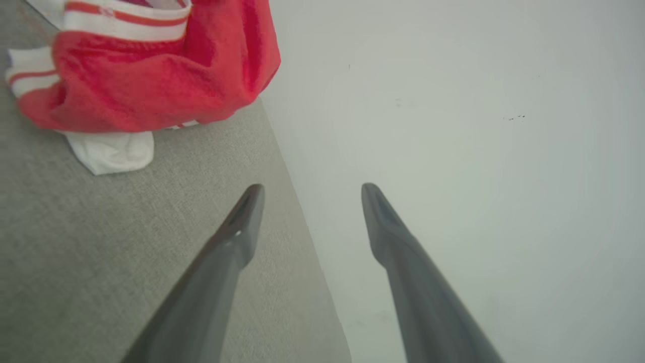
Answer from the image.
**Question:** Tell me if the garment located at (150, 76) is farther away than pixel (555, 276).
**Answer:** nope

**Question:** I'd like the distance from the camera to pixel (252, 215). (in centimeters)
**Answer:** Looks like 8.7cm.

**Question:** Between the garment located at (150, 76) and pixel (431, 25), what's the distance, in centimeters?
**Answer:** Roughly 56.2cm in a straight line.

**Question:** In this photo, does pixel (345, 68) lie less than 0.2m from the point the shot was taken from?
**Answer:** nope

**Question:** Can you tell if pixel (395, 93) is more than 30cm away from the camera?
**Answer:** yep

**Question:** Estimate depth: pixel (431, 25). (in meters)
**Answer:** Around 0.506m.

